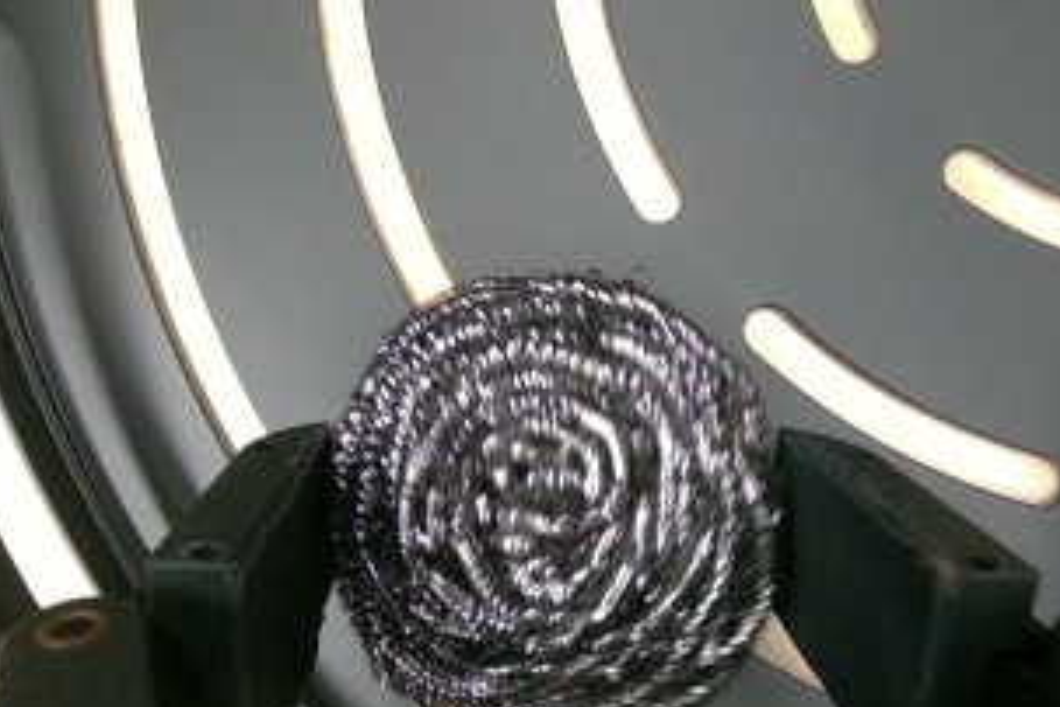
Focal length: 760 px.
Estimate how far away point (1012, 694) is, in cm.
6.4
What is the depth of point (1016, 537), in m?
0.123
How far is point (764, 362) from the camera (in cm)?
12.6
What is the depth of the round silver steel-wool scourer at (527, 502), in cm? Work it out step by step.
True size ≈ 4.6 cm
Opposite edges: (337, 502), (771, 502)
Size in pixels = 771 − 337 = 434 px
Distance from the camera = focal length × true size ÷ size in pixels = 760 × 4.6 ÷ 434 = 8.1 cm
